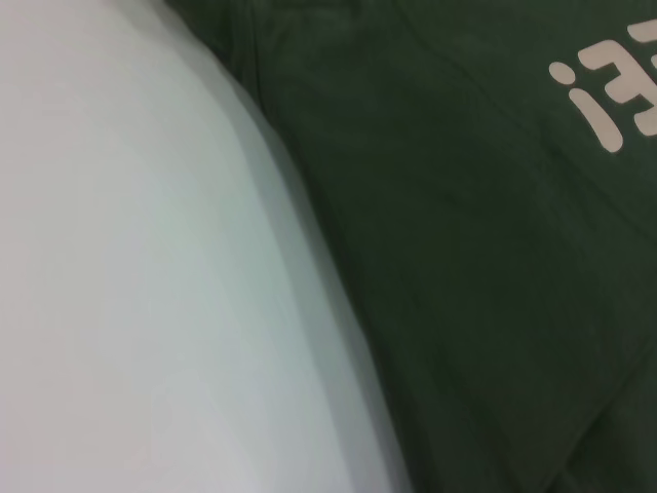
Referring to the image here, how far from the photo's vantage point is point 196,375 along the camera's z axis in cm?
19.4

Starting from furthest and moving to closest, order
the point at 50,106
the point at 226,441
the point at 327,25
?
the point at 327,25
the point at 50,106
the point at 226,441

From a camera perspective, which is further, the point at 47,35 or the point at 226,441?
the point at 47,35

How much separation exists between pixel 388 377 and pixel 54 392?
0.102 m

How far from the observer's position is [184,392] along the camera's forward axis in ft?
0.626

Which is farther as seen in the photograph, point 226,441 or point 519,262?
point 519,262

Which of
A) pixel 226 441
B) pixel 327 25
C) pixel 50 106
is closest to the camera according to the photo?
pixel 226 441

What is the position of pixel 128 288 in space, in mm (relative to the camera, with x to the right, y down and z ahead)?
(-62, 12, 201)

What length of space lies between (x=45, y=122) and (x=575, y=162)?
0.679ft

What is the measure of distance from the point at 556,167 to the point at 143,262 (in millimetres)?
169

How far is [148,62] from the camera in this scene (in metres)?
0.241

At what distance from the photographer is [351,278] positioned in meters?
0.219

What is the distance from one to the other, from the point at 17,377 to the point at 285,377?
78mm

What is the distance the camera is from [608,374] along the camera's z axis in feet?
0.723

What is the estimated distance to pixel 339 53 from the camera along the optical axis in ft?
0.841

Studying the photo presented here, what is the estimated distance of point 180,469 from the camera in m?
0.181

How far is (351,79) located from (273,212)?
0.068 m

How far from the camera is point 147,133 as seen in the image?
0.227 metres

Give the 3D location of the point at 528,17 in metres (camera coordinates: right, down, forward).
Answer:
(0.098, -0.111, 0.300)

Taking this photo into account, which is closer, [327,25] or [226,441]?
[226,441]

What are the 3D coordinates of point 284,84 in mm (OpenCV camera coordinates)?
(-14, -64, 242)

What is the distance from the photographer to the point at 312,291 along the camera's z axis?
0.216 metres
